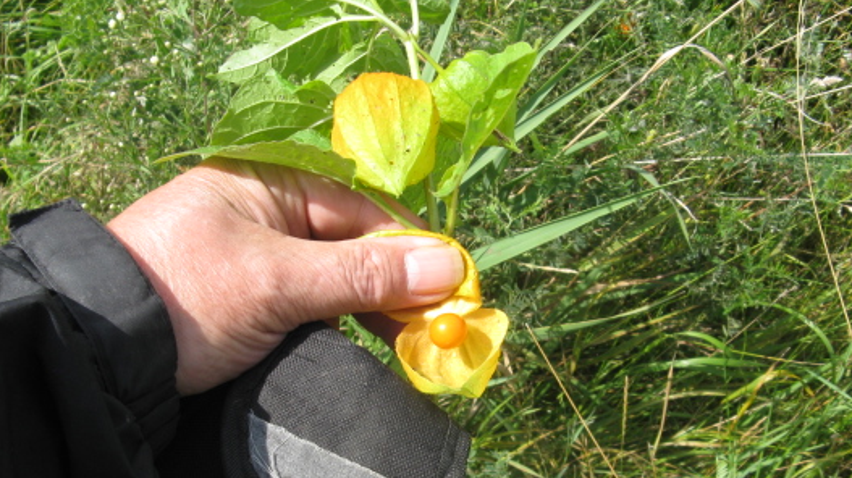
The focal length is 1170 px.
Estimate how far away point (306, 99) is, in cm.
40.2
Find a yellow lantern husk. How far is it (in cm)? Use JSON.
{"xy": [456, 360], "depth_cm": 41.6}
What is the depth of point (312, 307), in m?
0.45
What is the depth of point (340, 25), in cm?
41.8
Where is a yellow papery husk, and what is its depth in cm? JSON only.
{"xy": [387, 129], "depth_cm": 38.6}
